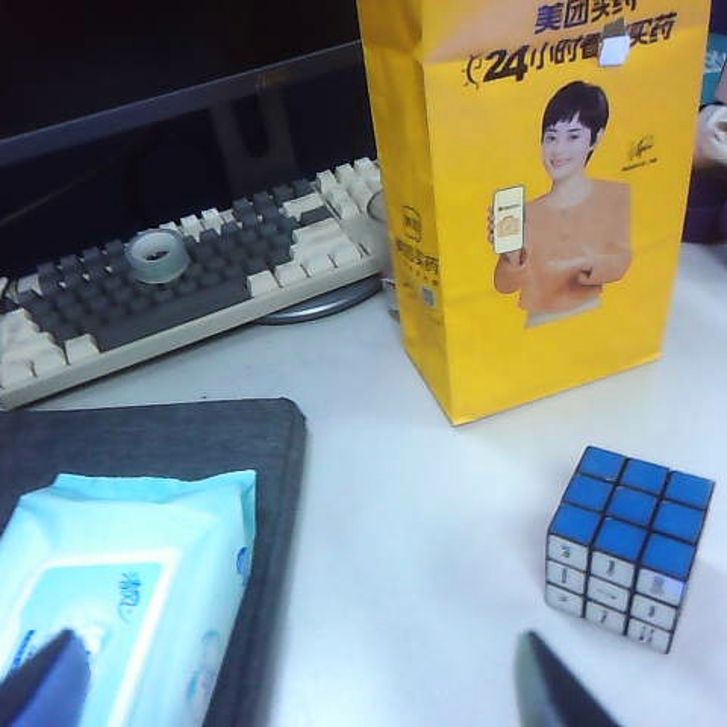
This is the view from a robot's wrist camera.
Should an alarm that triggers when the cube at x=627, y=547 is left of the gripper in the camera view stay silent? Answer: Yes.
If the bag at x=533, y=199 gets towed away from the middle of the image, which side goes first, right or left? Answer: Right.
